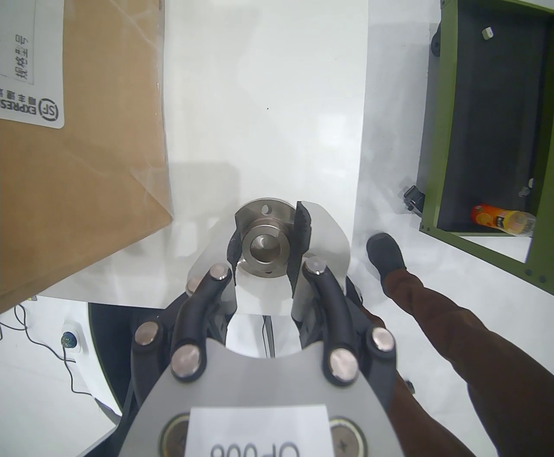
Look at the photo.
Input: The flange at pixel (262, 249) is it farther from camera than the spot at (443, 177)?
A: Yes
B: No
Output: B
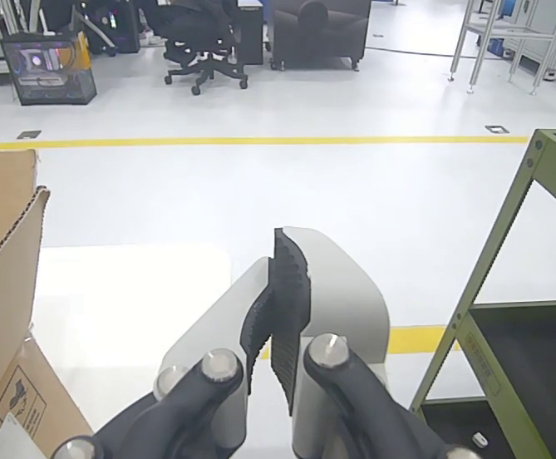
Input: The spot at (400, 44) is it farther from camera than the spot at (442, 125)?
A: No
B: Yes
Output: B
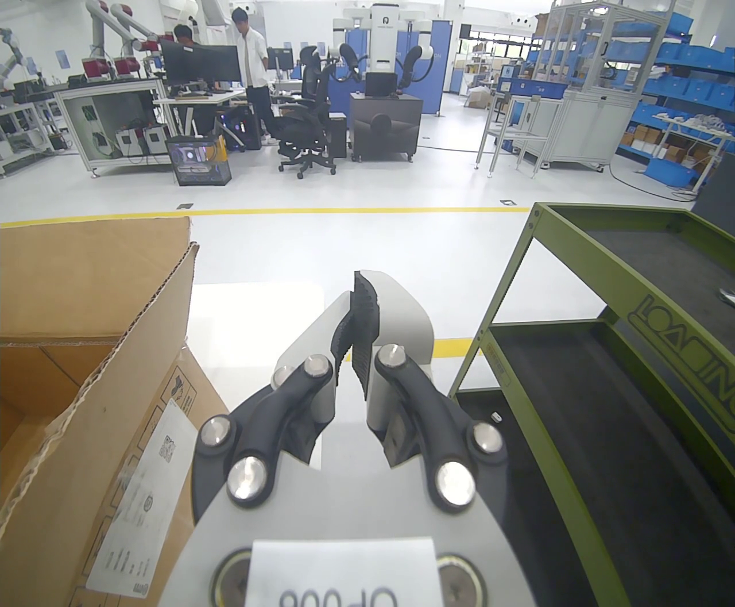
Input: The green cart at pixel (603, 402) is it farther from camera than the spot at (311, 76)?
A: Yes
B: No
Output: B
